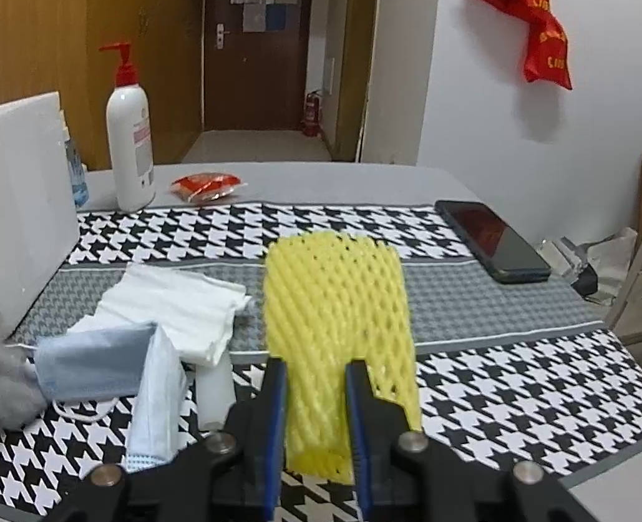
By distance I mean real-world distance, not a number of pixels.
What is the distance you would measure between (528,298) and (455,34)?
1178 millimetres

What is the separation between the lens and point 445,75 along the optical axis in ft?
3.91

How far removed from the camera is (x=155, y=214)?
40.6 cm

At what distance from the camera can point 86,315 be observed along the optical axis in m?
0.24

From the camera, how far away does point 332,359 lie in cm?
13.2

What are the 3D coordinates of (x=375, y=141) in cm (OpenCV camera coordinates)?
(28.2, -61.2, 188.5)

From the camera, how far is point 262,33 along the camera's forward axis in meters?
3.21

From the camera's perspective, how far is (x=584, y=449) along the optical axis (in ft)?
0.58

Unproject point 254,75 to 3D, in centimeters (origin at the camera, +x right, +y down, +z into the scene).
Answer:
(-64.5, -182.9, 343.0)

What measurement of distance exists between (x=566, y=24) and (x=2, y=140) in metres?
1.73

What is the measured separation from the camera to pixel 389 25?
5.063ft

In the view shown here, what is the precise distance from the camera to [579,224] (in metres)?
1.60

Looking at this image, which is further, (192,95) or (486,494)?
(192,95)

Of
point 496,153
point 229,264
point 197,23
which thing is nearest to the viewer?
point 229,264

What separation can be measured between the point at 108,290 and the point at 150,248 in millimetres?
81

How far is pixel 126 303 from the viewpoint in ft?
0.84

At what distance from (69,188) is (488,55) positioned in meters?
1.38

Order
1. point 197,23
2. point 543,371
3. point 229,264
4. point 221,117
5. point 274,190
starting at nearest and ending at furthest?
1. point 543,371
2. point 229,264
3. point 274,190
4. point 197,23
5. point 221,117

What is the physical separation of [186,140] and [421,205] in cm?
288.3

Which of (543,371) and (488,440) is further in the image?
(543,371)

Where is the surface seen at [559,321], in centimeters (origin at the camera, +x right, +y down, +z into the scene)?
(21.2, 5.2, 28.9)

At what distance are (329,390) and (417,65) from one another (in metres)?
1.45

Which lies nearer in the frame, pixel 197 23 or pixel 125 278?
pixel 125 278
